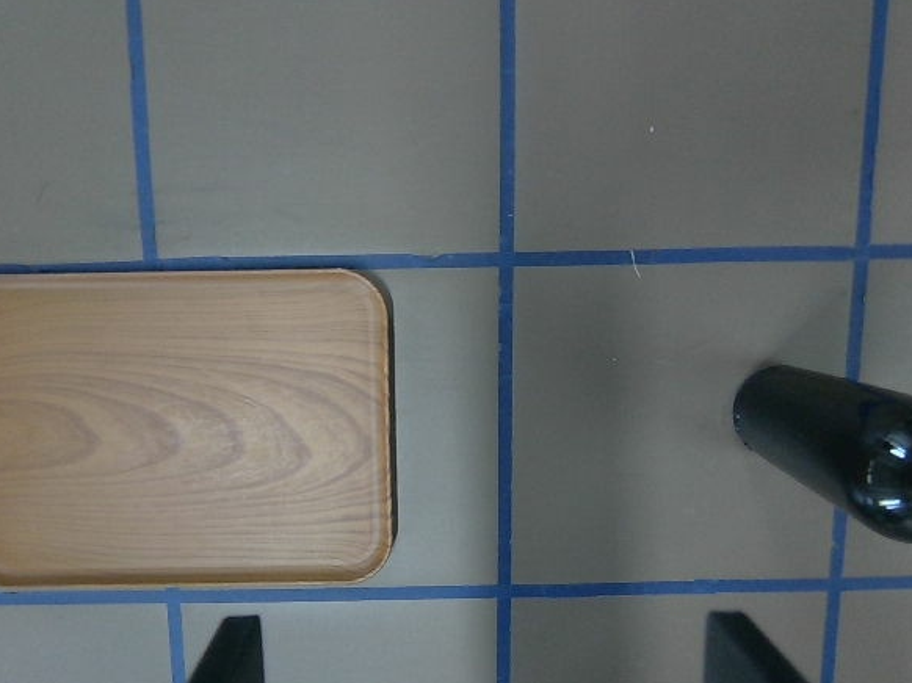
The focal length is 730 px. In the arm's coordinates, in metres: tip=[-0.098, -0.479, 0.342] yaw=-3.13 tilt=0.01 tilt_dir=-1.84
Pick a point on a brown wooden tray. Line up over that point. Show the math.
Brown wooden tray: at (159, 430)
Going straight down, the gripper lands at: (442, 402)
Error right in the picture ≈ -0.199 m
Error up in the picture ≈ -0.015 m
Picture right, in the arm's axes = (cos(yaw), sin(yaw)) = (cos(-3.13), sin(-3.13)) = (-1.000, -0.012)
Picture up, in the arm's axes = (-sin(yaw), cos(yaw)) = (0.012, -1.000)
Move = error right * picture right + error up * picture up = -0.199 * (-1.000, -0.012) + (-0.015) * (0.012, -1.000) = (0.199, 0.017) m
Target = tip + move = (-0.098, -0.479) + (0.199, 0.017) = (0.101, -0.462) m
Length of the move = sqrt(0.199^2 + 0.017^2) = 0.200 m
Lined up before moving (within 0.02 m)? 0.200 >= 0.02, so no
